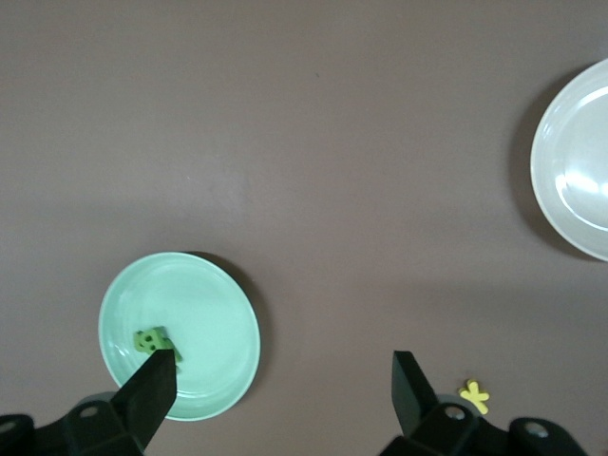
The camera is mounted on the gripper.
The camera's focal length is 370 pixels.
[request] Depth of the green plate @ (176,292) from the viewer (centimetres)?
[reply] 44.3 centimetres.
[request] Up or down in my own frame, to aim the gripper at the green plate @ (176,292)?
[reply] Down.
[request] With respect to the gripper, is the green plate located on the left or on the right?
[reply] Left.
